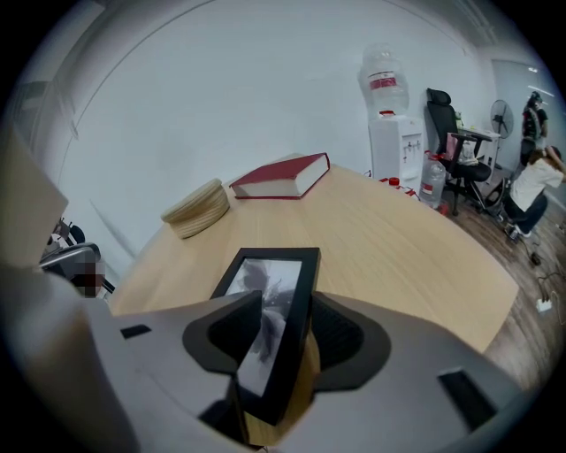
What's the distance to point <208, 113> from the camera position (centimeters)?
It's 61.0 cm away.
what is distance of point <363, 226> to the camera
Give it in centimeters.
It's about 16.2 cm away.
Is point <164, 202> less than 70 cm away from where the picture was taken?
no
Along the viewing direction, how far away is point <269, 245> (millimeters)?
198 mm from the camera.
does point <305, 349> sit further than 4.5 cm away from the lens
yes
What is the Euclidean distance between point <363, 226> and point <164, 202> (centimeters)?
approx 128.2 cm
